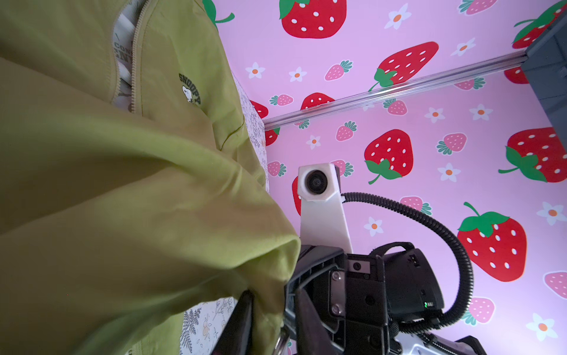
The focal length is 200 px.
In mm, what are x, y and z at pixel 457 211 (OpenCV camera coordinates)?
(581, 75, 628)

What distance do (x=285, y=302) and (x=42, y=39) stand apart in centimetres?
24.7

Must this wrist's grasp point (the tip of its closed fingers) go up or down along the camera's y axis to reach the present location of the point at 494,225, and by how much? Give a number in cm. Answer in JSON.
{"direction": "down", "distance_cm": 5.9}

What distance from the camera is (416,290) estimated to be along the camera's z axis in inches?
6.41

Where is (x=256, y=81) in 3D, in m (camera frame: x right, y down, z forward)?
(-0.064, -0.332, 0.676)

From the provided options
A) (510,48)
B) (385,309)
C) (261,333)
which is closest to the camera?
(261,333)

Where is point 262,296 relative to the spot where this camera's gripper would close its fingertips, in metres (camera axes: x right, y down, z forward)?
(-0.005, -0.005, -0.006)

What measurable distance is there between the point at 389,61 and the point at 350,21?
22.0cm

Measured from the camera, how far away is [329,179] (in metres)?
0.160

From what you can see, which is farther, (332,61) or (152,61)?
(332,61)

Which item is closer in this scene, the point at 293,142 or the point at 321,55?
the point at 321,55

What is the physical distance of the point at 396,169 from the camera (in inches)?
27.95

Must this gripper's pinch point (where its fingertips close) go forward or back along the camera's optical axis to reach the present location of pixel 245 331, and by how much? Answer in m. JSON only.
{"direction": "back", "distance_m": 0.027}

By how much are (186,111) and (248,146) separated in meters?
0.152

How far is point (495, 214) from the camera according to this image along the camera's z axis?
59.9cm

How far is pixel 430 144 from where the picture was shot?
0.694 metres

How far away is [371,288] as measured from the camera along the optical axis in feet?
0.467

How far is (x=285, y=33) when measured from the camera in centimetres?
53.4

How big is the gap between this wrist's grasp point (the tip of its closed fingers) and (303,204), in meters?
0.083

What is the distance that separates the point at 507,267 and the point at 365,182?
43.6 centimetres

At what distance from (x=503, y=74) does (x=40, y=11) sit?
43.74 inches

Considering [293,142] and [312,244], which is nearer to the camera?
[312,244]

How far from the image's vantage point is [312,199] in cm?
15.9

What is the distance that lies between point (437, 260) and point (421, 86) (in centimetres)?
57.3

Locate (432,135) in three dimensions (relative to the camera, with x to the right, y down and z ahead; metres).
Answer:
(0.555, -0.166, 0.697)

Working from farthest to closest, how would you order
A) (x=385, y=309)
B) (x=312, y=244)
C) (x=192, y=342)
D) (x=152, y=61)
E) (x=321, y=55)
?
1. (x=321, y=55)
2. (x=192, y=342)
3. (x=152, y=61)
4. (x=312, y=244)
5. (x=385, y=309)

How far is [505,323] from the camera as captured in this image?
54.7 cm
